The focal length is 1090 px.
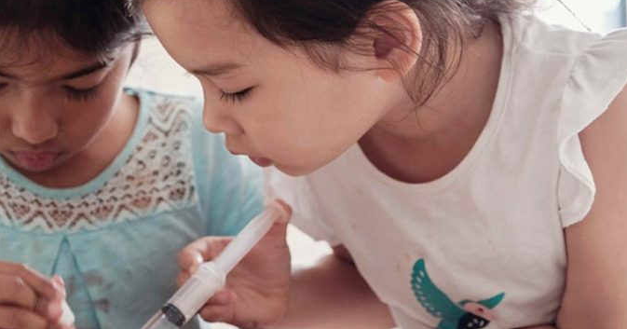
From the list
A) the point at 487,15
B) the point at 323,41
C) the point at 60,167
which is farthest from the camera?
the point at 60,167

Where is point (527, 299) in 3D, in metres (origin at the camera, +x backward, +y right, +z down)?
(-0.89, 0.17, 0.11)

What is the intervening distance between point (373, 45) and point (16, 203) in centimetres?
42

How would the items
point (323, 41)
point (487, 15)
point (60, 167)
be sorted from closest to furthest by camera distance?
point (323, 41), point (487, 15), point (60, 167)

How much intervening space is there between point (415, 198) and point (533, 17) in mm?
176

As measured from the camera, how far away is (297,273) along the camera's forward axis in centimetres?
102

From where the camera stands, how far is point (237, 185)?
1.03 m

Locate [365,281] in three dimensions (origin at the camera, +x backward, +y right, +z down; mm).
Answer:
(-1058, 50, 113)

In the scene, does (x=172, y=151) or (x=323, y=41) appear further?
(x=172, y=151)

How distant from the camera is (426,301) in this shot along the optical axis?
37.4 inches

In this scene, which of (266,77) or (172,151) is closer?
(266,77)

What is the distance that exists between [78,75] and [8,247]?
0.22m

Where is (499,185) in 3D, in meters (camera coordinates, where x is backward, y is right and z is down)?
(-0.86, 0.15, 0.02)

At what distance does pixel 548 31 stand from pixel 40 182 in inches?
18.7

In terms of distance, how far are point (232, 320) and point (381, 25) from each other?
0.29 meters

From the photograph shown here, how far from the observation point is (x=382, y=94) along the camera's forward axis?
79cm

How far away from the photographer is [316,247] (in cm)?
243

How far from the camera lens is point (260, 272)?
0.93 m

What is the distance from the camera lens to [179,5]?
2.41 feet

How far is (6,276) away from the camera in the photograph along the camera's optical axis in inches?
30.3

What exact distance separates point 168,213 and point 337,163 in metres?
0.17

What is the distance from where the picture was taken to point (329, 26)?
72 centimetres

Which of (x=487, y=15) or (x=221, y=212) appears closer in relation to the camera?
(x=487, y=15)
